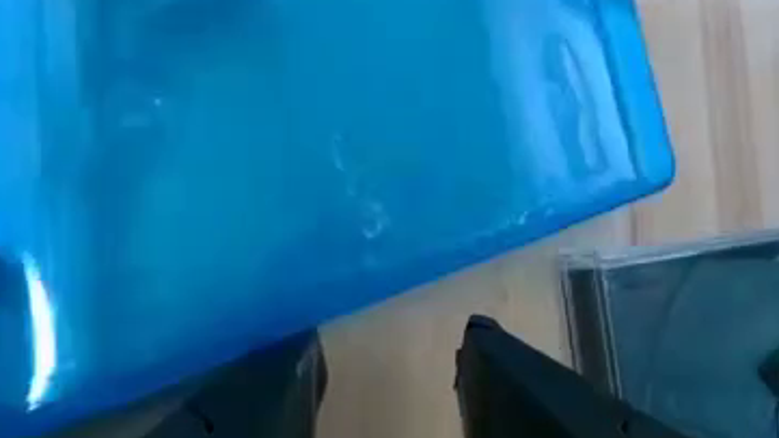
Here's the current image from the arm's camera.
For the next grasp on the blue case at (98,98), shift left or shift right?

left

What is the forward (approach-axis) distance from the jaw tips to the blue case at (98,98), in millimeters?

7

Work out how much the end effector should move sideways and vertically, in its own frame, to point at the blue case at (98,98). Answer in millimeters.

left 43, then up 38

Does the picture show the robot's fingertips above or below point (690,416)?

above

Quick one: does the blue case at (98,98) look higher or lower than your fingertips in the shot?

higher

